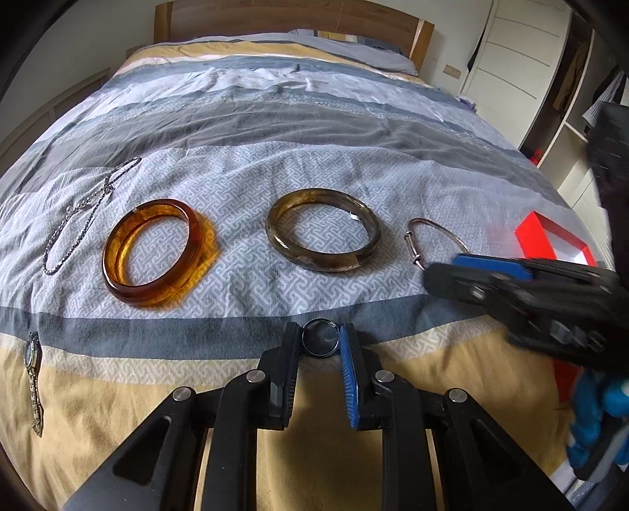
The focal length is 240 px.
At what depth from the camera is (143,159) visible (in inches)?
7.09

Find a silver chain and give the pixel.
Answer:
[83,212]

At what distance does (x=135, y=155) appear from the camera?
18.5cm

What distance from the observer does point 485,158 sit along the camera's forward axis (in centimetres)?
35.2

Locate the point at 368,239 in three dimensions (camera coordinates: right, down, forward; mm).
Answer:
(33, -19, 159)

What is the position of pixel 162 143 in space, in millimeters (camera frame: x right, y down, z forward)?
(-174, -138, 201)

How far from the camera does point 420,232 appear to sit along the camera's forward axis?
182mm

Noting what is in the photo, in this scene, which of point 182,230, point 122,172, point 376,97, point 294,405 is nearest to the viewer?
point 294,405

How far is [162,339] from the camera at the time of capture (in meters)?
0.102

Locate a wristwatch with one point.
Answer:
[33, 377]

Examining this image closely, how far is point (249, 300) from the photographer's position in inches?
4.80

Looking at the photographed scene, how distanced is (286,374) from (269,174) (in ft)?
0.521

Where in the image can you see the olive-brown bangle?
[323, 235]

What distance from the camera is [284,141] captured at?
0.735ft

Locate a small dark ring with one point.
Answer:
(320, 343)

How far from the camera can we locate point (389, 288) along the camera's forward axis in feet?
0.461

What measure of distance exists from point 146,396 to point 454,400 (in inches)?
5.15

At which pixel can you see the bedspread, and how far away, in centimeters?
(315, 118), 28.1 centimeters

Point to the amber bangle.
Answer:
(159, 253)

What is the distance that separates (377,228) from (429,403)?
117 millimetres

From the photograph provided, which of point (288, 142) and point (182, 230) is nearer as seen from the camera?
point (182, 230)

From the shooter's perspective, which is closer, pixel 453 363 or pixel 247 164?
pixel 453 363

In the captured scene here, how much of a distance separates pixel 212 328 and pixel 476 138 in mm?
660
